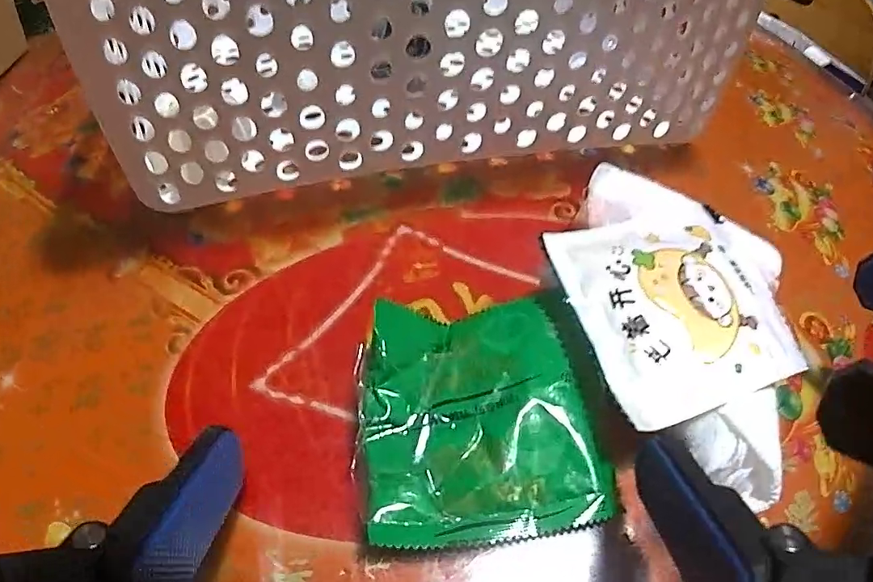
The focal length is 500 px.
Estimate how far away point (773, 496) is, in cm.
9.7
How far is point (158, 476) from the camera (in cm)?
12.1
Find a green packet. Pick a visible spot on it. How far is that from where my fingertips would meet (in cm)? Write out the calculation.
Where the fingertips would meet: pixel (436, 421), depth: about 13.1 cm
Green packet: pixel (476, 442), depth: about 11.9 cm
Ahead = object depth - fingertip depth = 11.9 - 13.1 = -1.2 cm
Right of the fingertips: about 1.0 cm
Down from the fingertips: about 0.2 cm
Straight-line distance = sqrt(ahead^2 + right^2 + down^2) = sqrt((-1.2)^2 + 1.0^2 + 0.2^2) = 1.6 cm
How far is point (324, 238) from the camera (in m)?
0.182
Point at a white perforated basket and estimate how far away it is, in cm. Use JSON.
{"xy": [297, 26], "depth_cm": 12.6}
